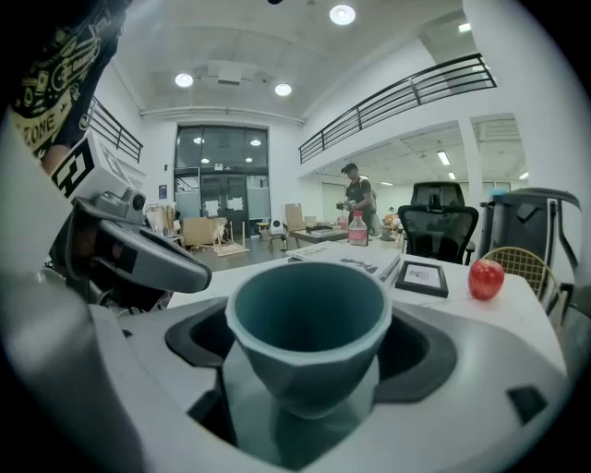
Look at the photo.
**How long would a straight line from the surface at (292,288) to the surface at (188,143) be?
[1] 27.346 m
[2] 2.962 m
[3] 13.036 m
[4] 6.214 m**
[4]

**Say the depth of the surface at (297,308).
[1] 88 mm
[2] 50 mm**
[1]

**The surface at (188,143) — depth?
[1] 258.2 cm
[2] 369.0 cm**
[2]

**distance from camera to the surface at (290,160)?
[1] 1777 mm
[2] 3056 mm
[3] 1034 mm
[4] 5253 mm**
[4]

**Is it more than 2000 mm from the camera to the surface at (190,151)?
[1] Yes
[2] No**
[1]

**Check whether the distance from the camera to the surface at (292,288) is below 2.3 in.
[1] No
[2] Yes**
[1]

